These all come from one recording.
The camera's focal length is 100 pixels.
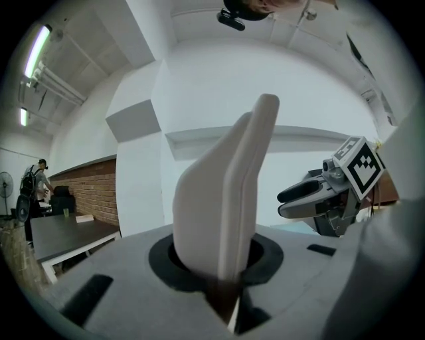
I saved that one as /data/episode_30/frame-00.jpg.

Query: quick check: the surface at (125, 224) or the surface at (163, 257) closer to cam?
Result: The surface at (163, 257), it seems.
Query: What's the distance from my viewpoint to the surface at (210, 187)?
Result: Around 59 mm.
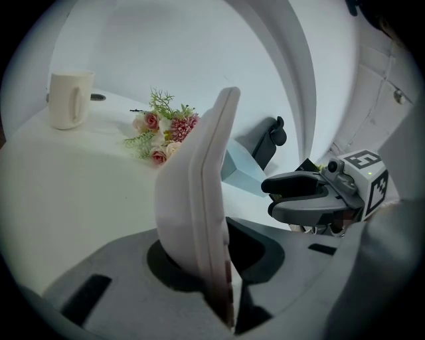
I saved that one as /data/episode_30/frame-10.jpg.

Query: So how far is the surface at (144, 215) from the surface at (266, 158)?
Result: Somewhere around 941 mm.
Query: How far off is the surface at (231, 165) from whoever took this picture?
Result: Roughly 261 mm.
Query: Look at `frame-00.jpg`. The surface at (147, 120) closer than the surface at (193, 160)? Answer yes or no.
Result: Yes
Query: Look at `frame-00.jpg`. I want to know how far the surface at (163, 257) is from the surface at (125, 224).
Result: Around 834 mm.
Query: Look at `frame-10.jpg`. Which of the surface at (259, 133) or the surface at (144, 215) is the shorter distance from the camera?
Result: It looks like the surface at (144, 215) is nearer.
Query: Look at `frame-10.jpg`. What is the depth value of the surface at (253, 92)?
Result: 475 mm, roughly.
